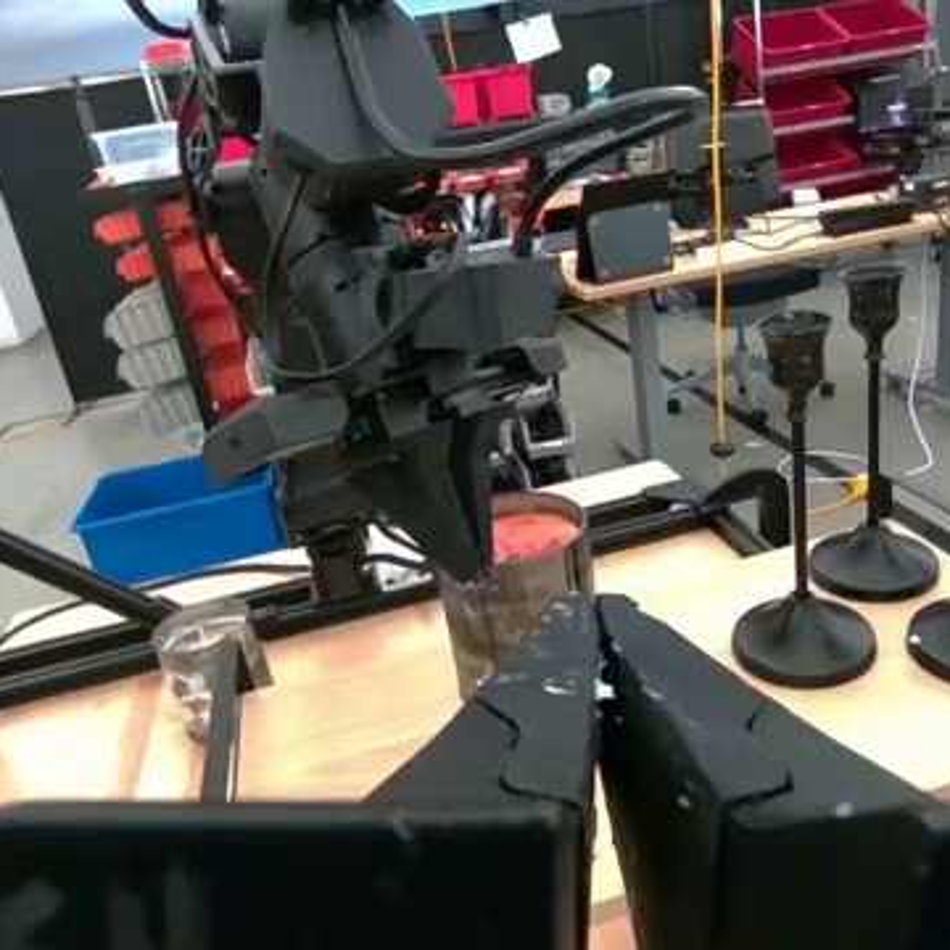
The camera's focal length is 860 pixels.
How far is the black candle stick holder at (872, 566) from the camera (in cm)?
44.4
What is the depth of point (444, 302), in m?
0.34
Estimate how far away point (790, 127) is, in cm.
450.0
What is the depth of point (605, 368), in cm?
409.2
